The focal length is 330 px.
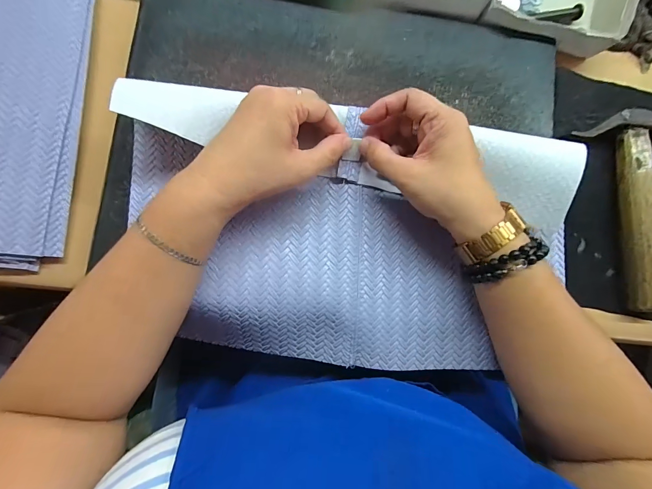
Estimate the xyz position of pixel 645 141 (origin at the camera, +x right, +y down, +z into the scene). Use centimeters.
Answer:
(31.6, -10.2, 32.7)

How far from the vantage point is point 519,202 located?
11.64 inches

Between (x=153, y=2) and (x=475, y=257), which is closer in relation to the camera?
(x=475, y=257)

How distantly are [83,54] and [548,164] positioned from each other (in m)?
0.425

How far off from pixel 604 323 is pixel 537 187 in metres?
0.171

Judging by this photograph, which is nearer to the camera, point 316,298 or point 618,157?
point 316,298

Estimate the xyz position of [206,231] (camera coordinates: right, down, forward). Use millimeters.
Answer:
(-87, -10, 240)

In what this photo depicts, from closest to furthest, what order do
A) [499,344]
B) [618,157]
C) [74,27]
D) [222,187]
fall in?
[222,187] < [499,344] < [74,27] < [618,157]

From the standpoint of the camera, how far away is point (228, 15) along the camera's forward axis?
30.6 centimetres

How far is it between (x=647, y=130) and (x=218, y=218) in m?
0.418

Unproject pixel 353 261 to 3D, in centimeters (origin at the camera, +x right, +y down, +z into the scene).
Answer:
(2.4, 1.5, 29.3)

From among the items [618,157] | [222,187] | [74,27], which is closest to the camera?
[222,187]

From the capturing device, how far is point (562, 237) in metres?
0.311

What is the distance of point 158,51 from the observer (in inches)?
11.80

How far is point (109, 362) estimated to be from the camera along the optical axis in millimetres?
226

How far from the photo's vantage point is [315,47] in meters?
0.313

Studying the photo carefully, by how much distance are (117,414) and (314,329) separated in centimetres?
16.4

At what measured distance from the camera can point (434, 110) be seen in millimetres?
249

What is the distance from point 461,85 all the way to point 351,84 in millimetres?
107

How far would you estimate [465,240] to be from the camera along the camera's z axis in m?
0.253

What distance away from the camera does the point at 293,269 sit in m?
0.287

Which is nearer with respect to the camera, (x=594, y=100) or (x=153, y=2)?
(x=153, y=2)

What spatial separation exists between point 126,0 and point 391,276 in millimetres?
384
